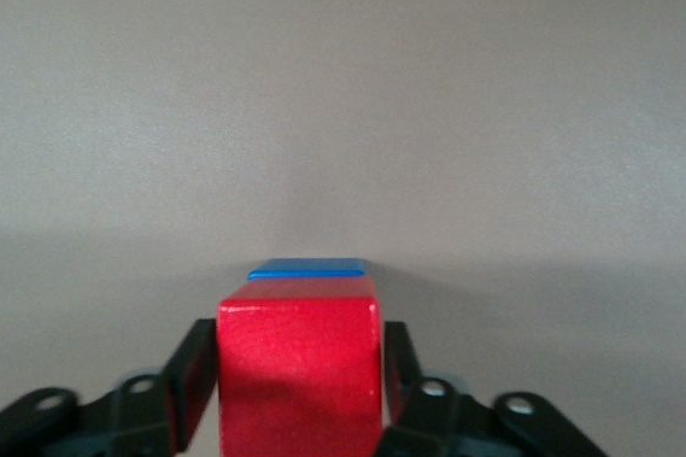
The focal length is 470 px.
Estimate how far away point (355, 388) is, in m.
0.138
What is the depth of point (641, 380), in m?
0.227
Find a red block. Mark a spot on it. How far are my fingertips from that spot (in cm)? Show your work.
Where the fingertips would meet: pixel (303, 346), depth ~ 16.4 cm
Red block: pixel (299, 369), depth ~ 13.9 cm
Forward = object depth - fingertip depth = 13.9 - 16.4 = -2.5 cm
Right of the fingertips ~ 0.0 cm
Down from the fingertips ~ -0.2 cm
Total distance = sqrt(forward**2 + right**2 + down**2) = sqrt((-2.5)**2 + 0.0**2 + (-0.2)**2) = 2.5 cm
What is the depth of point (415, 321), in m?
0.234
